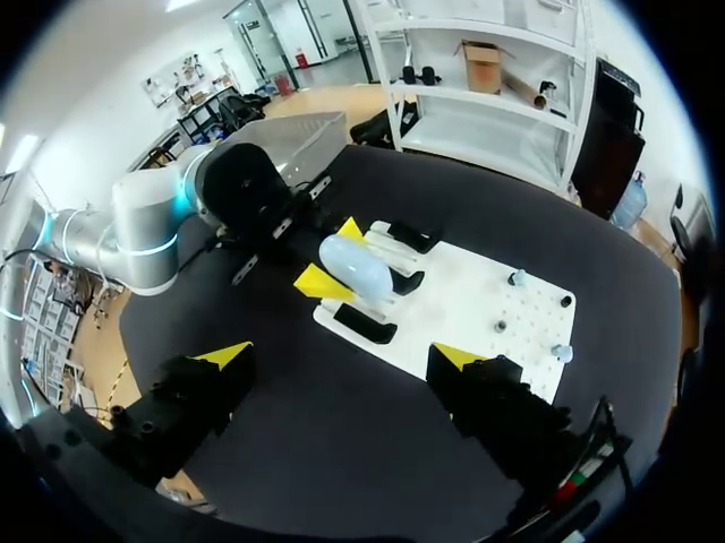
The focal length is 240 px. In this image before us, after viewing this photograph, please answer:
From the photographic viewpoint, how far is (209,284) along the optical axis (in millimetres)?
356

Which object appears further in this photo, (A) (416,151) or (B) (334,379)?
(A) (416,151)

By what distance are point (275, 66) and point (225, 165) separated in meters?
4.848

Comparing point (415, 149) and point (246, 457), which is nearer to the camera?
point (246, 457)

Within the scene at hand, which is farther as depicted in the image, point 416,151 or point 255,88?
point 255,88

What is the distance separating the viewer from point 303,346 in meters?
0.264

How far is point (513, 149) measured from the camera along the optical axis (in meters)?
1.184

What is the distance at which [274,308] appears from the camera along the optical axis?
0.989 ft

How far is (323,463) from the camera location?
186mm

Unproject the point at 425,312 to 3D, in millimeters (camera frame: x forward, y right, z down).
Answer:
(245, 82, 53)

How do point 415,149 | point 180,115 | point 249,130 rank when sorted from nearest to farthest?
point 249,130 < point 415,149 < point 180,115

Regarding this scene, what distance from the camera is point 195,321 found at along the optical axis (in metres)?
0.322

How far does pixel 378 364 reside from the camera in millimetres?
233

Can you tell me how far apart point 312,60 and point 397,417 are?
16.130 ft

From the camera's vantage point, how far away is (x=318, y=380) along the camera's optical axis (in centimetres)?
23.8

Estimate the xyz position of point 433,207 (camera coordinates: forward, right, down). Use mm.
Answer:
(323, 122, -81)

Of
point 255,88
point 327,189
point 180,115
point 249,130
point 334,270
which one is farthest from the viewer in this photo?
point 255,88

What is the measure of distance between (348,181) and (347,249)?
0.284 meters

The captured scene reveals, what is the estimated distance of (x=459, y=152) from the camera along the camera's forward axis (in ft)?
4.211

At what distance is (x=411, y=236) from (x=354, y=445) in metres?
0.243

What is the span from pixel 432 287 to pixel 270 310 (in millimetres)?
205

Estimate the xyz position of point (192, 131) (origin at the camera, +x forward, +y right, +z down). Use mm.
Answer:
(2654, -2375, -2011)

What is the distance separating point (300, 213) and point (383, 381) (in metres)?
0.183
